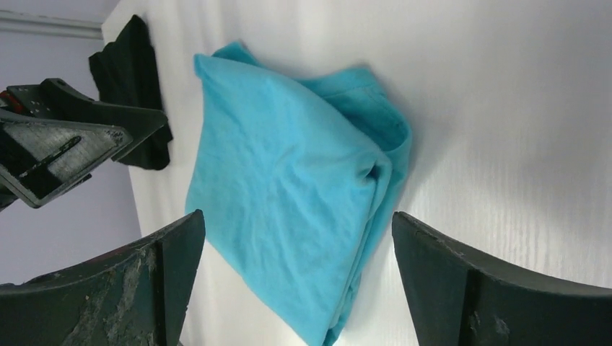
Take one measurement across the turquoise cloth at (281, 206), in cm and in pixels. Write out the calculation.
Physical size ≈ 20.1 cm
Endpoints: (263, 302), (307, 79)
Size in pixels = √((307 - 263)² + (302 - 79)²) = 227 px
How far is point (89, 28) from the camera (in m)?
0.692
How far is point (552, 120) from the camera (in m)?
0.142
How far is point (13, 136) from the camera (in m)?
0.228
